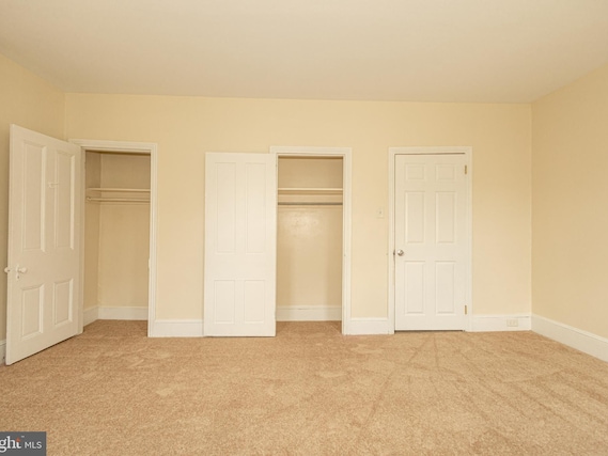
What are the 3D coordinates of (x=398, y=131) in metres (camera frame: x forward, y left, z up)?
(4.32, -1.16, 1.18)

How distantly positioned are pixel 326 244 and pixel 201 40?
119 inches

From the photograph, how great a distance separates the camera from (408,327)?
429cm

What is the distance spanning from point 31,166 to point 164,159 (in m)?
1.24

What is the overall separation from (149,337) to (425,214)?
3.57m

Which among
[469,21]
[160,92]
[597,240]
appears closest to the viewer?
[469,21]

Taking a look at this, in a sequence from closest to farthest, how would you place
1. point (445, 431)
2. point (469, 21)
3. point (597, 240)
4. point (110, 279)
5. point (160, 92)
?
point (445, 431)
point (469, 21)
point (597, 240)
point (160, 92)
point (110, 279)

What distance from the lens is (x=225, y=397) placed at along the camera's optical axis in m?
2.64

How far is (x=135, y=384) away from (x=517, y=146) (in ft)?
15.8

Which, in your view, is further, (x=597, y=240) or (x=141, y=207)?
(x=141, y=207)

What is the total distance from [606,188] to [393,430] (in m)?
3.05

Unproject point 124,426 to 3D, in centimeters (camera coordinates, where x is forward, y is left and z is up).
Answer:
(226, 112, -125)

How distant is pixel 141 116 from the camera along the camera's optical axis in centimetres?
422

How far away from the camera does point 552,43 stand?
2931 mm

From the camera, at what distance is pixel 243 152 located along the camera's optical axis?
4265 millimetres

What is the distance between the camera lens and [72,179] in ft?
13.0

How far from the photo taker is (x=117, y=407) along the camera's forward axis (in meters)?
2.51

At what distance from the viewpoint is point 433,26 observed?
2.72 metres

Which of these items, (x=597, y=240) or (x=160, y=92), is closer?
(x=597, y=240)

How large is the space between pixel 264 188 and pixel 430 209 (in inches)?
79.8

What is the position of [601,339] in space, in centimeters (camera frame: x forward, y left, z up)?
(333, -286, -107)

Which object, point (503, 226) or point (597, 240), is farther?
point (503, 226)

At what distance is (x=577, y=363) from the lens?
10.6 feet
